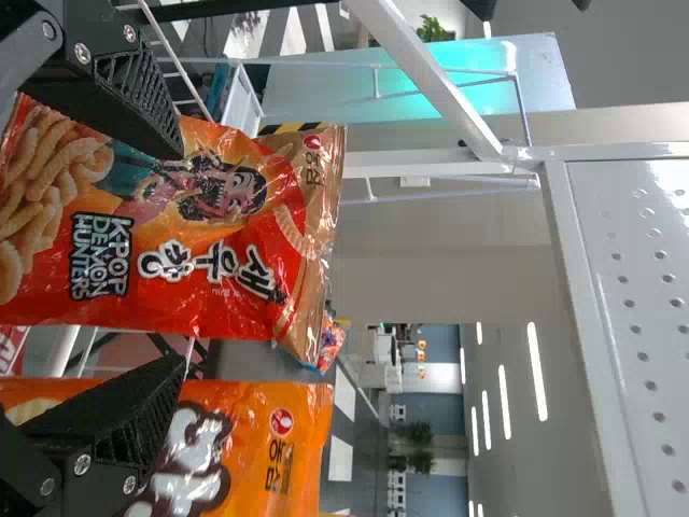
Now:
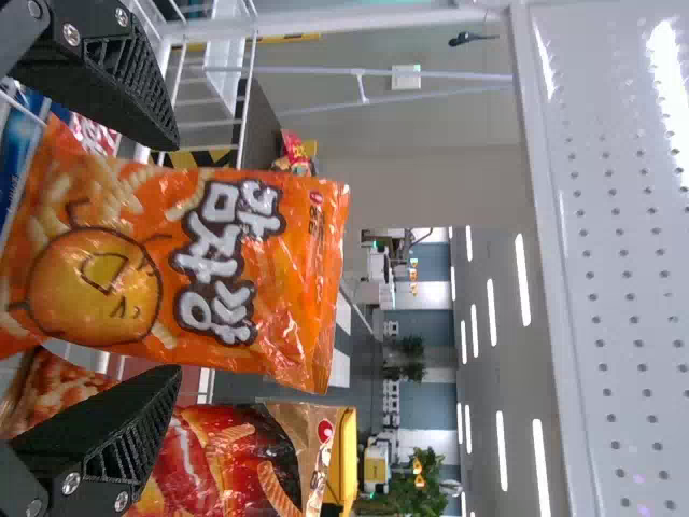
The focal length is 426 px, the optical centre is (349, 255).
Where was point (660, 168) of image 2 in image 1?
out of view
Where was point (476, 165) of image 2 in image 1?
[488, 265]
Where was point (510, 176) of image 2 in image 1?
[524, 276]
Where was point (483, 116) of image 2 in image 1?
[495, 217]
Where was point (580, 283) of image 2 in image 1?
out of view
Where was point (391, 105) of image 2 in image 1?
[400, 203]
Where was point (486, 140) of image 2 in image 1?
[498, 242]
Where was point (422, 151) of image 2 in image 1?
[431, 251]
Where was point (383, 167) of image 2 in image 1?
[391, 265]
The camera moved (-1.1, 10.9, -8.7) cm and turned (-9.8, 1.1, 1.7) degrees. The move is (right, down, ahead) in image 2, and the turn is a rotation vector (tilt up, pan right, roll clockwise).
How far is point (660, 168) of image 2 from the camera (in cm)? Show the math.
In image 1: out of view, so can't triangulate
Depth by eye: about 32.0 cm
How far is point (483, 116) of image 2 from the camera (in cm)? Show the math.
In image 1: (495, 217)
Lens distortion: small
With the camera's turn undone = (495, 217) rotated by (9.8, -1.1, -1.7) degrees = (488, 138)
Parallax in y = 138 - 116 = 22 px
Pixels from centre = 138 - 255 = -117 px
Depth = (focal length * move down - pixels from centre * move ahead) / parallax = (426 * 10.9 - (-117) * (-8.7)) / 22 = (4643.4 - 1017.9) / 22 = 3625.5 / 22 = 164.8 cm
